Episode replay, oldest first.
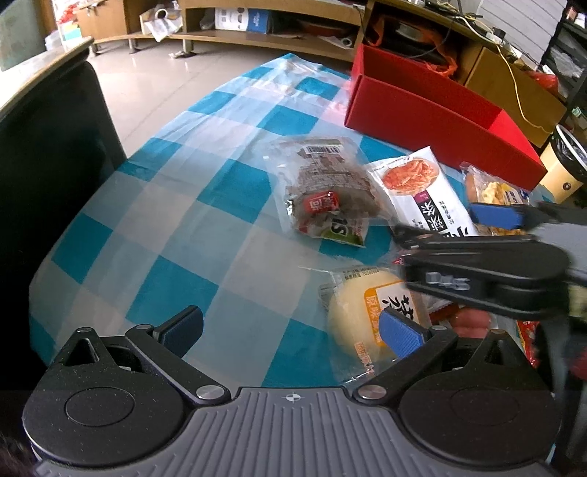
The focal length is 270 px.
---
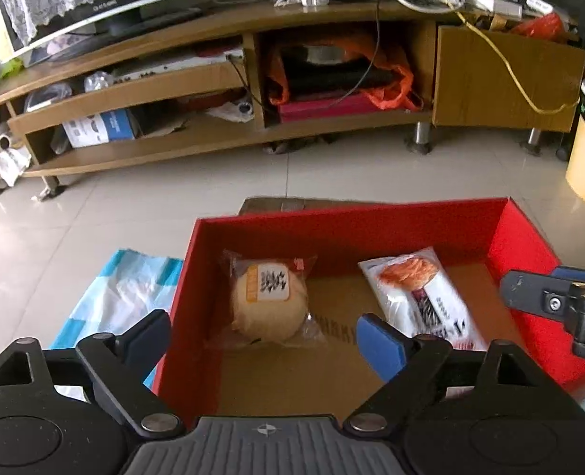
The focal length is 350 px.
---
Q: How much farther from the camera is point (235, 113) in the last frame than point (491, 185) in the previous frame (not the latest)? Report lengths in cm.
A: 64.2
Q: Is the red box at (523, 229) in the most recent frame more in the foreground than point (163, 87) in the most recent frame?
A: yep
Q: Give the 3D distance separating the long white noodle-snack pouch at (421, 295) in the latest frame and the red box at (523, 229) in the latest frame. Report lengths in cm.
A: 10.9
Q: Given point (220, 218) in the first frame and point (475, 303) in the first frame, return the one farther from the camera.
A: point (220, 218) in the first frame
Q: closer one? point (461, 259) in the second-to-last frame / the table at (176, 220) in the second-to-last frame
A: point (461, 259) in the second-to-last frame
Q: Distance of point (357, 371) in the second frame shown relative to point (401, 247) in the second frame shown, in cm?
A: 11.0
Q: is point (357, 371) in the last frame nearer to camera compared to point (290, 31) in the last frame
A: yep
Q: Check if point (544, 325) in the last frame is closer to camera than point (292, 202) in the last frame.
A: yep
